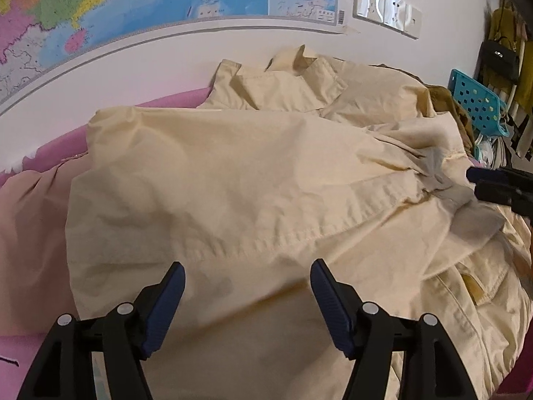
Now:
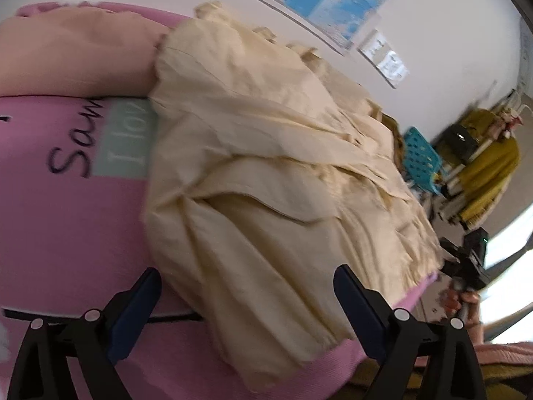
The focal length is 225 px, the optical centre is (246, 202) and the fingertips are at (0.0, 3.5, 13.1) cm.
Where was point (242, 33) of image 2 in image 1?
[165, 126]
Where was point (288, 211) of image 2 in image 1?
out of view
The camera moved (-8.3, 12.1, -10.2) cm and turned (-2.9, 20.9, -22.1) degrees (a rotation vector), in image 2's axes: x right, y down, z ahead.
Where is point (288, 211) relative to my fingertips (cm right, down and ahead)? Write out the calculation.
In image 1: out of view, so can't triangulate
Depth ≈ 13.9 cm
Right of the camera = (x - centre x) · depth / focal length = (288 - 246) · 13.9 / 225 = 2.6 cm
Down from the camera = (y - centre y) · depth / focal length = (211 - 202) · 13.9 / 225 = 0.6 cm
From the fingertips = (right, down, depth) - fingertips = (2.6, 0.6, 13.9) - (0.0, 3.5, 13.1) = (2.6, -2.9, 0.8) cm
Between the fingers? no
